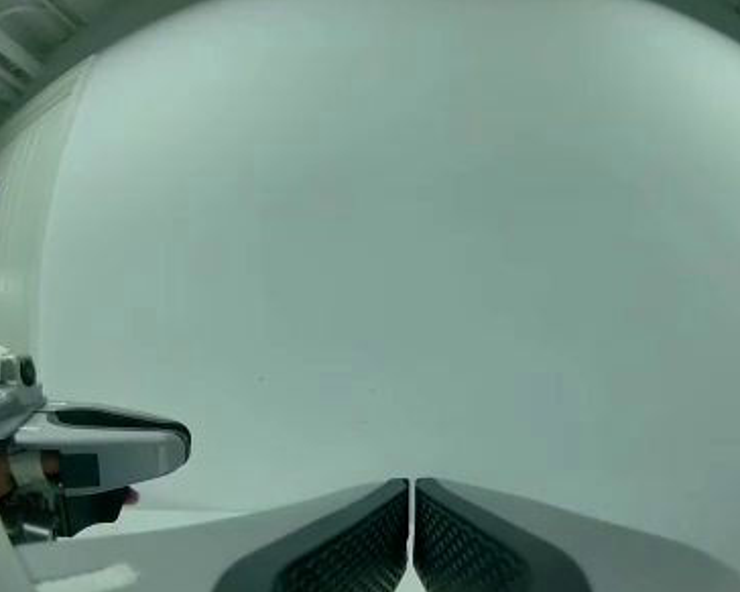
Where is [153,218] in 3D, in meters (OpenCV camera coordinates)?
(-0.471, -0.175, 0.618)

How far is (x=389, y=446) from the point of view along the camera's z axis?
1.536ft

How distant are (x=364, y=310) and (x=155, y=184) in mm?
570

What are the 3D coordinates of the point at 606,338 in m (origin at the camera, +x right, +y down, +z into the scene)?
(0.426, 0.068, 0.455)

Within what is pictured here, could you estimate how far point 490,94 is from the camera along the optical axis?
1.891ft

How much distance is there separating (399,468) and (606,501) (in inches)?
16.08

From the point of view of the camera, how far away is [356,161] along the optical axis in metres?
0.58

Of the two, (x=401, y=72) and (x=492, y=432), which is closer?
(x=492, y=432)

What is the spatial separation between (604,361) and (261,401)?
0.62 m

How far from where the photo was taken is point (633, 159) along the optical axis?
20.18 inches

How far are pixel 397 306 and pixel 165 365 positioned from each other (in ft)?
1.50

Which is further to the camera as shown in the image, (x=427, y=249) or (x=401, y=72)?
(x=401, y=72)

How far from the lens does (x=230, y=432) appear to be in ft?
1.66

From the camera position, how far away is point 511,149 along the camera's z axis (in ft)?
1.79

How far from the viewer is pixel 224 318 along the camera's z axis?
54.6 centimetres

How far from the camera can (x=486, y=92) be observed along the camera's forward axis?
57.8 centimetres

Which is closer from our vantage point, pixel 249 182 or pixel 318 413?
pixel 318 413

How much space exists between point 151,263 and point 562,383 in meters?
0.83

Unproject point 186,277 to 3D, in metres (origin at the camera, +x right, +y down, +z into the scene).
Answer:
(-0.358, -0.042, 0.574)

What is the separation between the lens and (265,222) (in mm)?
573

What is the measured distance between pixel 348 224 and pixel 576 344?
18.04 inches
